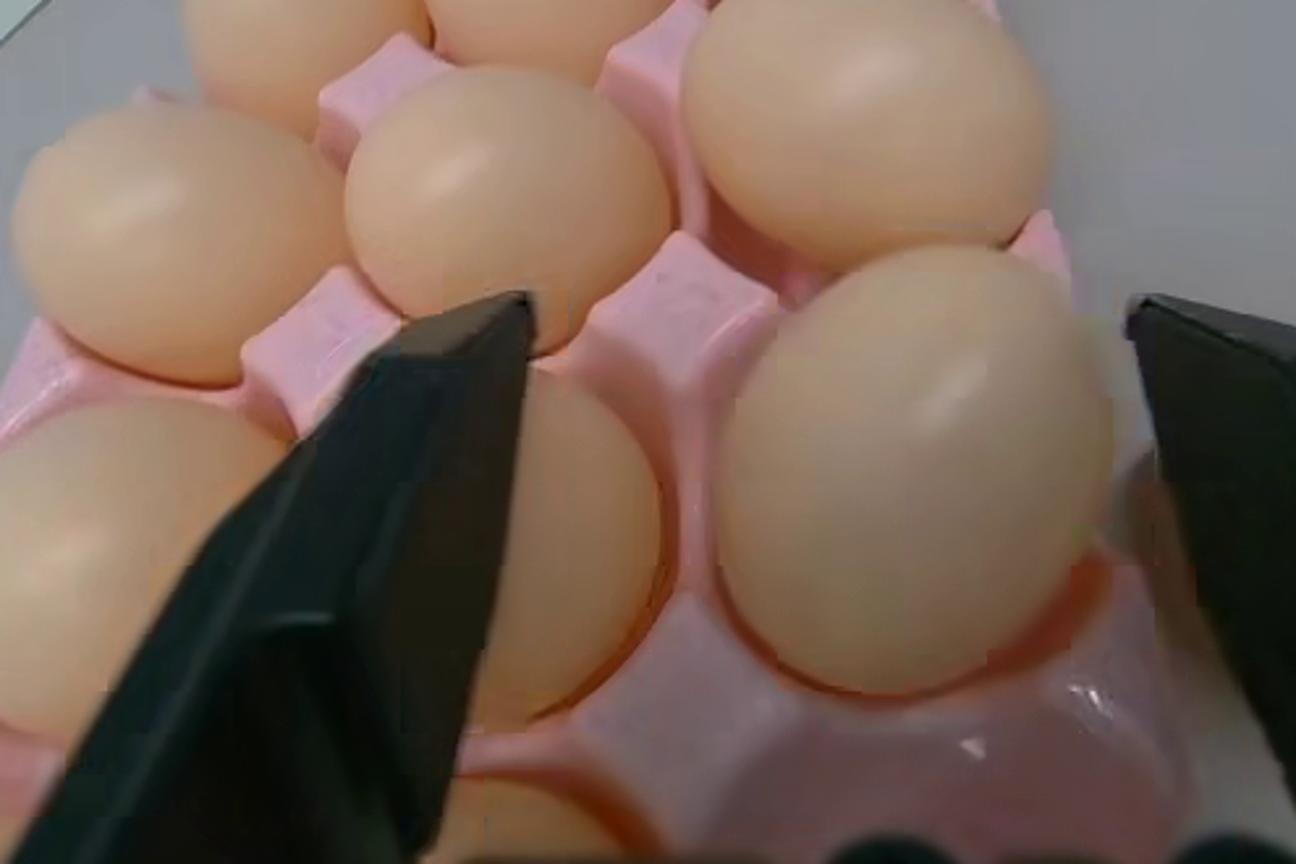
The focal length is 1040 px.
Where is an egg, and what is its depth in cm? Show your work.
Location: (174, 226)
Edges: (73, 340), (263, 126)
Size in pixels = sqrt((263 - 73)^2 + (340 - 126)^2) = 286 px
Physical size: about 3.6 cm
Distance = focal length * physical size / size in pixels = 1040 * 3.6 / 286 = 13.1 cm
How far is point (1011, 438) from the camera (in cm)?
9.3
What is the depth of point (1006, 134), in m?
0.116
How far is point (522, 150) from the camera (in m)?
0.121
